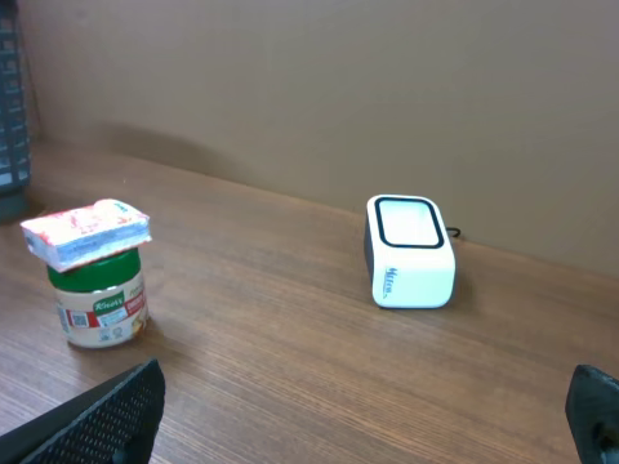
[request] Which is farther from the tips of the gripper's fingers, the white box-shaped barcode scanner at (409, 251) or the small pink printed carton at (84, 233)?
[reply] white box-shaped barcode scanner
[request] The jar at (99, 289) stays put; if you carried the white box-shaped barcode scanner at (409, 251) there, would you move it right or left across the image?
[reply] left
